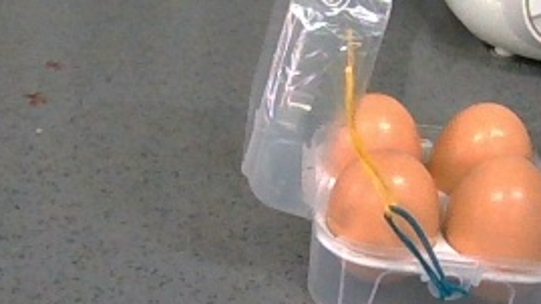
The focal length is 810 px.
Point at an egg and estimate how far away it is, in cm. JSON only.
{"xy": [503, 210], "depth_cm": 29.2}
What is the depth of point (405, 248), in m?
0.294
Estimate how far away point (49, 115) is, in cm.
45.1
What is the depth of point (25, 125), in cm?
44.1
